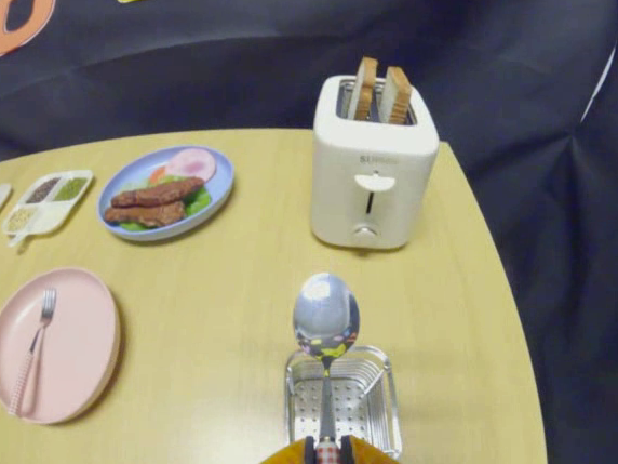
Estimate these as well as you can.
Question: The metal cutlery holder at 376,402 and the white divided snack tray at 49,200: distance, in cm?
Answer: 61.6

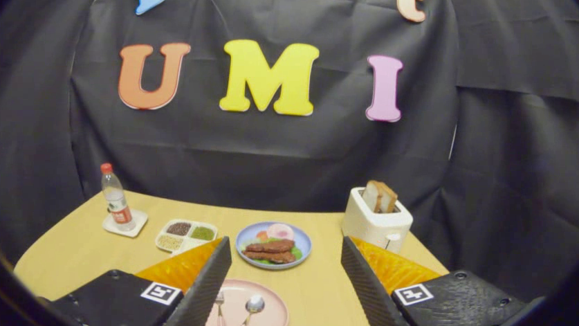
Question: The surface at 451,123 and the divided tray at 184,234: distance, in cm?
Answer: 115.9

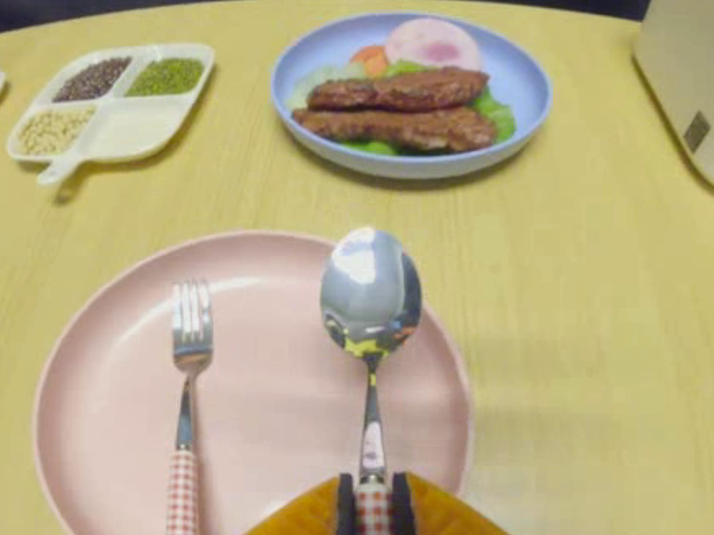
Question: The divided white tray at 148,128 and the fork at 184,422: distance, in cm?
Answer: 25.1

